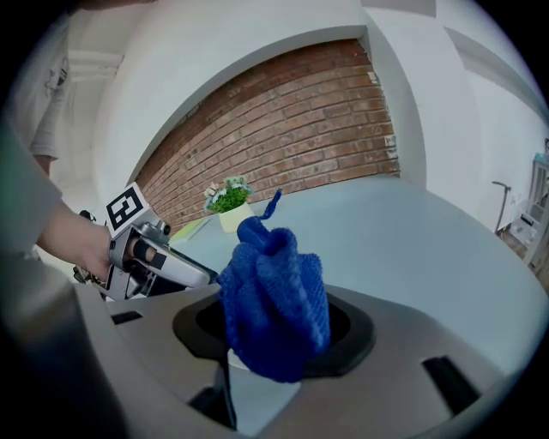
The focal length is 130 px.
Query: If I'm looking through this camera, how far away is the cloth at pixel (274, 296)?
Result: 6.7 cm
Query: Checking: how far is pixel (189, 249) from my camera right now?
Result: 43.6 cm
Query: In this picture, how far from the camera is pixel (159, 164)?
Result: 83.7 cm
Query: Pixel (328, 119) is how far from the camera?
Result: 46.5 cm
Query: closest to cam between pixel (269, 223) and pixel (292, 164)?
Result: Pixel (269, 223)
Query: Can you measure the cloth at pixel (274, 296) to pixel (269, 223)?
Result: 34.7 cm
